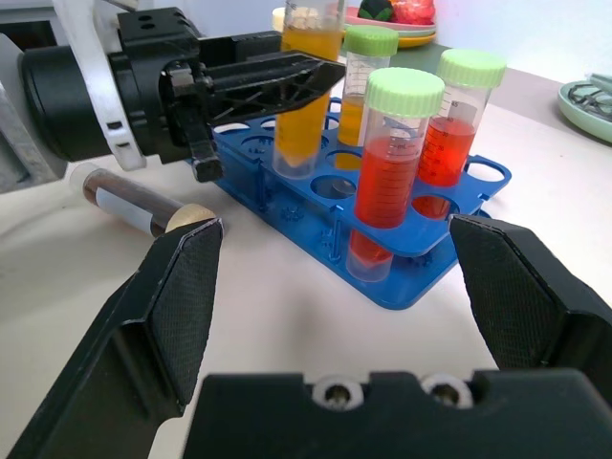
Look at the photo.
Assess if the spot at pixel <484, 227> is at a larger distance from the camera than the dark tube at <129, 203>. no
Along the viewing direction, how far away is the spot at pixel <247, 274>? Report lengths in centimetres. about 23.0 cm
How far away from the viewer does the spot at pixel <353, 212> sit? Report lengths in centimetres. about 20.2 cm
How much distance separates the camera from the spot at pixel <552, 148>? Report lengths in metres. about 0.375 m
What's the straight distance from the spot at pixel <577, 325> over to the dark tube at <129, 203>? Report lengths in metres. about 0.234 m
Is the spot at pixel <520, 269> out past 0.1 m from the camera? no
